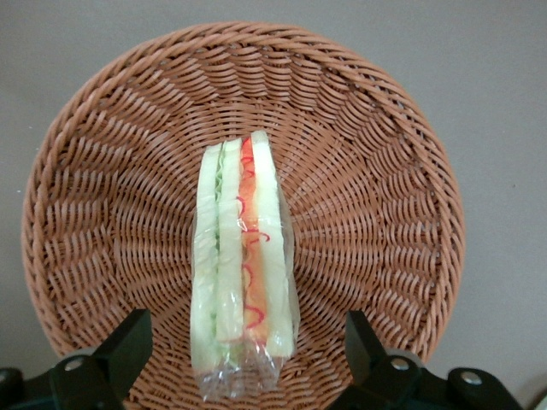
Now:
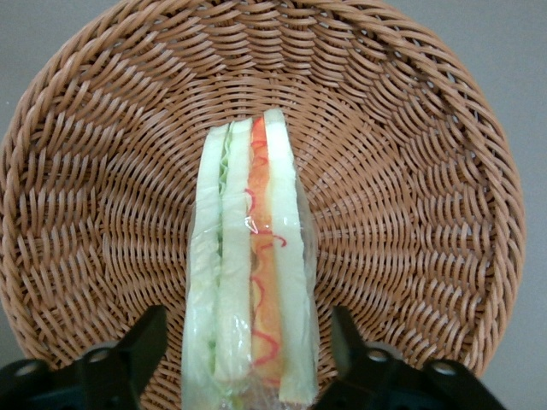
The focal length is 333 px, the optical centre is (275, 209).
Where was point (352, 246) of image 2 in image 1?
[328, 243]
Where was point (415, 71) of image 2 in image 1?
[372, 99]
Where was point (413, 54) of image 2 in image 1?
[368, 87]
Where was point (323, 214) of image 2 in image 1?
[303, 217]
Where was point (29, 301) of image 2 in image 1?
[54, 296]
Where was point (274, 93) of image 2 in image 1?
[259, 116]
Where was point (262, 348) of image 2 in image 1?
[252, 316]
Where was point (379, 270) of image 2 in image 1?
[352, 263]
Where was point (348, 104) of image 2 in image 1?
[321, 124]
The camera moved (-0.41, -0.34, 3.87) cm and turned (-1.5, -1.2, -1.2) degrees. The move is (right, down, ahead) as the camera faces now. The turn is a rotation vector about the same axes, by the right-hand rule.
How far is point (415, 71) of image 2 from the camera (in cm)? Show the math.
Same point in image 1: (372, 99)
Lens distortion: small
Without the rotation = (372, 99) rotated by (1.5, 1.2, 1.2) degrees = (383, 91)
Shift in x = 383 − 415 = -32 px
Pixels from centre = 383 − 275 = 108 px
Depth = (focal length × move right − pixels from centre × move ahead) / shift = (333 × (-0.41) − 108 × 3.87) / (-32) = (-136.53 − 417.96) / (-32) = -554.49 / (-32) = 17.3 cm
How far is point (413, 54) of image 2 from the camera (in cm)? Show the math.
Same point in image 1: (368, 87)
Lens distortion: small
Without the rotation = (368, 87) rotated by (1.5, 1.2, 1.2) degrees = (379, 78)
Shift in x = 379 − 413 = -34 px
Pixels from centre = 379 − 275 = 104 px
Depth = (focal length × move right − pixels from centre × move ahead) / shift = (333 × (-0.41) − 104 × 3.87) / (-34) = (-136.53 − 402.48) / (-34) = -539.01 / (-34) = 15.9 cm
